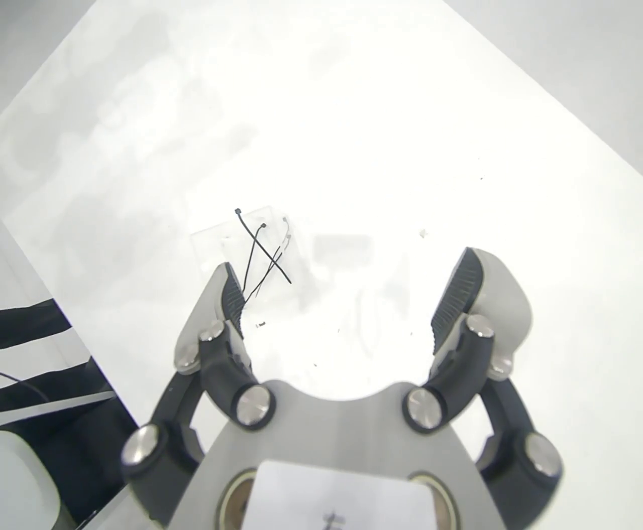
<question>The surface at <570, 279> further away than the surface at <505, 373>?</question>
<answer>Yes.</answer>
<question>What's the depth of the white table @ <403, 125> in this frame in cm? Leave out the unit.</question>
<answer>24.3</answer>
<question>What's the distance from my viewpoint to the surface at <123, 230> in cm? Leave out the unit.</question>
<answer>28.7</answer>
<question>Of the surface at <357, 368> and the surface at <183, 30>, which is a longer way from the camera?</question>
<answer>surface at <183, 30></answer>
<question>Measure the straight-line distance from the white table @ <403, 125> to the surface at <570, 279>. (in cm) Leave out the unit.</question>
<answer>22.4</answer>
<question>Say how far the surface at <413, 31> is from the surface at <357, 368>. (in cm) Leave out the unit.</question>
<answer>37.0</answer>
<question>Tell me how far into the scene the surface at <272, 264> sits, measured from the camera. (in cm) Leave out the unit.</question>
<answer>25.8</answer>
